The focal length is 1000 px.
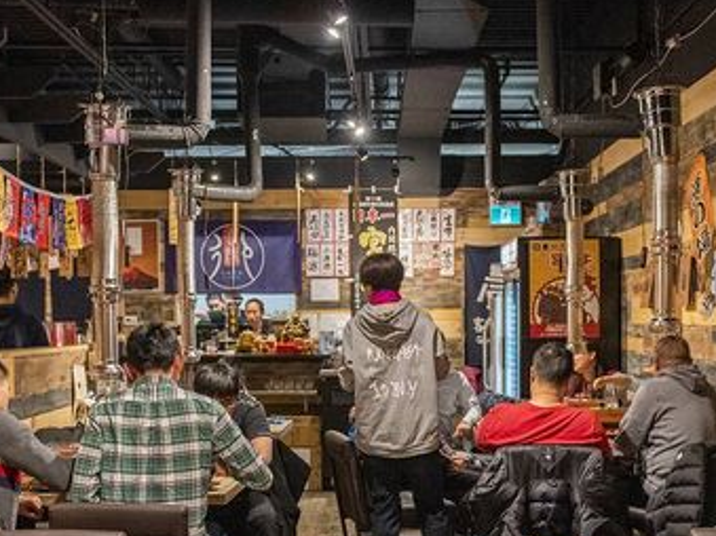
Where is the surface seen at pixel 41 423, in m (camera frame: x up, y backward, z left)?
(-0.93, -5.93, 1.88)

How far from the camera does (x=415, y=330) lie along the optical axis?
5.24 metres

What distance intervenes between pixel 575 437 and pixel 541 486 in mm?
339

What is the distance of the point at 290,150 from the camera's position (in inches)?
517

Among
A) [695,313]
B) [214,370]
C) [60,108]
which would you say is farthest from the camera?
[60,108]

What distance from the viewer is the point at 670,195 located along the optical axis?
19.1ft

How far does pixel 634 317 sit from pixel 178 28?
4.53 metres

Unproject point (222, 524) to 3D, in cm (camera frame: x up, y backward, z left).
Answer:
(-123, -472, 65)

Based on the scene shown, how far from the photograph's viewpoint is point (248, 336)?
9.09 m

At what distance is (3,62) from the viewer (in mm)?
9399

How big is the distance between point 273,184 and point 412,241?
1895 millimetres

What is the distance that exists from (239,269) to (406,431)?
754cm

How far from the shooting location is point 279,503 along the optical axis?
495 cm

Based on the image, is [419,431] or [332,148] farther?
[332,148]

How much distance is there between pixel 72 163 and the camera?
1210 centimetres

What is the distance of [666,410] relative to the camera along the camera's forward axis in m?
4.90

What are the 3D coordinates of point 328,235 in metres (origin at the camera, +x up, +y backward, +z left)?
(0.39, -12.40, 0.36)

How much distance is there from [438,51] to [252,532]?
198 inches

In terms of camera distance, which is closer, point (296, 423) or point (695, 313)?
point (695, 313)

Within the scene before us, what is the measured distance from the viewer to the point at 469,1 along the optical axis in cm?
696

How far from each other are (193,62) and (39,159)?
237 inches

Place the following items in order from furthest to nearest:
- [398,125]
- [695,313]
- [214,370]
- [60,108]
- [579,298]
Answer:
1. [398,125]
2. [60,108]
3. [579,298]
4. [695,313]
5. [214,370]

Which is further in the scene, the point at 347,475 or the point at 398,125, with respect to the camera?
the point at 398,125
